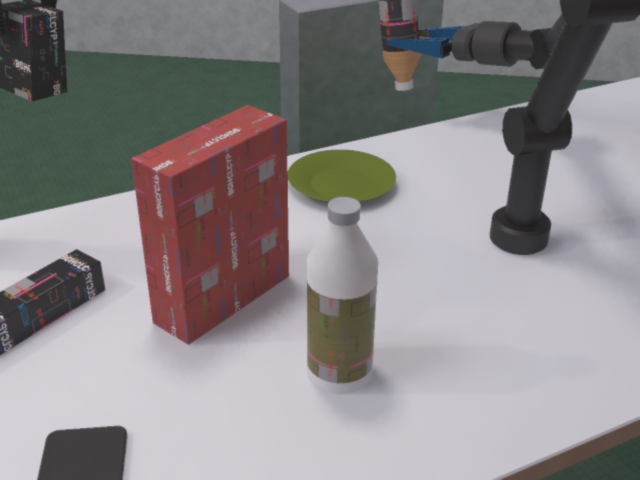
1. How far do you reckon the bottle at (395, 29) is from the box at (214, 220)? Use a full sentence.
The distance from the bottle at (395, 29) to the box at (214, 220) is 632 mm.
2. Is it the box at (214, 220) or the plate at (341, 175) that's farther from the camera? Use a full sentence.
In this photo, of the box at (214, 220) and the plate at (341, 175), the more distant one is the plate.
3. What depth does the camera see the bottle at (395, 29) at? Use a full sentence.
Seen from the camera, the bottle at (395, 29) lies at a depth of 1360 mm.
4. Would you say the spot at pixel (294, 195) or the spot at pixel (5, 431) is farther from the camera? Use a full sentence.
From the camera's viewpoint, the farther of the spot at pixel (294, 195) and the spot at pixel (5, 431) is the spot at pixel (294, 195).
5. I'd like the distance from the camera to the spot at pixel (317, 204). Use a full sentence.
Along the camera's viewing axis, the spot at pixel (317, 204) is 1161 mm out.
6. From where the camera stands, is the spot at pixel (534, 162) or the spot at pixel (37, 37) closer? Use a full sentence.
In this photo, of the spot at pixel (534, 162) and the spot at pixel (37, 37), the one closer to the camera is the spot at pixel (534, 162).
